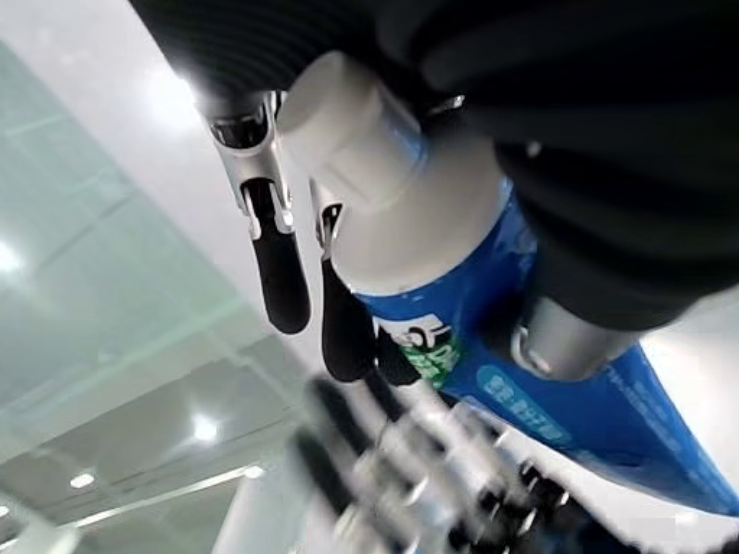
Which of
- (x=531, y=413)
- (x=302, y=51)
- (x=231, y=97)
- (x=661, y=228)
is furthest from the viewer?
(x=531, y=413)

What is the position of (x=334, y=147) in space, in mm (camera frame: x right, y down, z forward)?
(-6, -23, 81)

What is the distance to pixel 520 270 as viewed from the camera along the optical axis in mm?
105

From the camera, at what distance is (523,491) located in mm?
173

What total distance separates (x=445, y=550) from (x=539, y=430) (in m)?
0.116

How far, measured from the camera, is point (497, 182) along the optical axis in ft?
0.282

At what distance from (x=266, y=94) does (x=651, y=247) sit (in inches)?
3.59

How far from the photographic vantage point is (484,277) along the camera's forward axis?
10.5 cm

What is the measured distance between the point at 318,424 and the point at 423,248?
8.0cm

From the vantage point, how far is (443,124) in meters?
0.087

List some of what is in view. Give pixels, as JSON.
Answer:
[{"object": "white cap", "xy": [368, 199]}]

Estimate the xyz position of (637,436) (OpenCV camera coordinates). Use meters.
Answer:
(0.084, 0.050, 0.136)

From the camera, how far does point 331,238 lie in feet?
0.407

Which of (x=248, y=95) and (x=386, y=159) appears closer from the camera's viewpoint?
(x=386, y=159)

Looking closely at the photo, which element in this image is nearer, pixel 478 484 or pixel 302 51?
pixel 302 51

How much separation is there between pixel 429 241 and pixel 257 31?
0.160ft

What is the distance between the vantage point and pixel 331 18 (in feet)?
0.234

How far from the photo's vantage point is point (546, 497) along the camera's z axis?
178 millimetres
